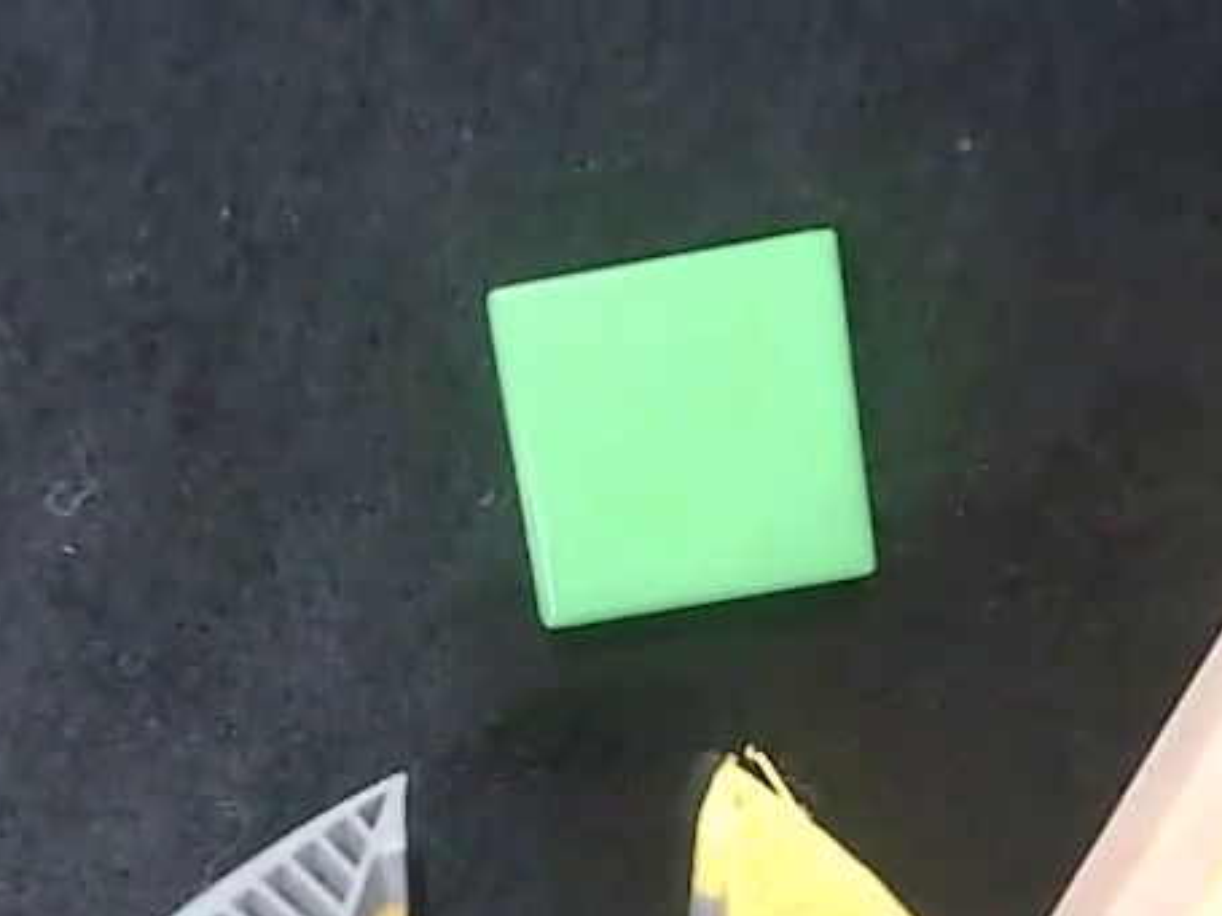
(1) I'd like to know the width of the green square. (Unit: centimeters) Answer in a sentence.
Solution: The breadth of the green square is about 3.5 centimetres.
